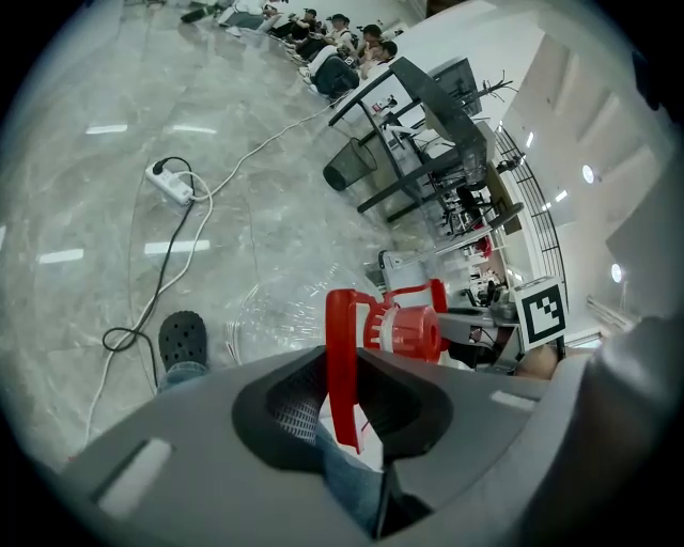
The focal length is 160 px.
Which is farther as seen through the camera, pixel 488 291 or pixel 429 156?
pixel 429 156

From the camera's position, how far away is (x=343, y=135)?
129.7 cm

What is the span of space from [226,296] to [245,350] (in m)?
0.185

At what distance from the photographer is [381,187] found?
4.692 feet

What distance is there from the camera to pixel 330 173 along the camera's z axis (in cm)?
89.7

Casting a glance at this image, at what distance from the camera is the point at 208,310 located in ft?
1.304

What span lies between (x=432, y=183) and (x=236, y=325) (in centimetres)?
402.7

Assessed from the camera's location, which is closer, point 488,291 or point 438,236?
point 438,236

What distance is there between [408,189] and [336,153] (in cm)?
64.4

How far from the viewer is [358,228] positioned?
1038 mm

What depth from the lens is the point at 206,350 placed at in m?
0.364

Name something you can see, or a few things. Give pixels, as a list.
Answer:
- white power strip (172, 183)

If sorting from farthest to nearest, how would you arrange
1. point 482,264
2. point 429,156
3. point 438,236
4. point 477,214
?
1. point 482,264
2. point 429,156
3. point 477,214
4. point 438,236

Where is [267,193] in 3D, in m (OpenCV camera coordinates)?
(-0.316, -0.332, 0.624)

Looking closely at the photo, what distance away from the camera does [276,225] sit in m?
0.625

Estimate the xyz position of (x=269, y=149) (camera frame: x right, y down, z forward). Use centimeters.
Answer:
(-36.4, -62.5, 67.2)

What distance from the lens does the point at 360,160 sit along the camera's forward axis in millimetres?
756

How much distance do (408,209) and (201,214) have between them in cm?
135.1
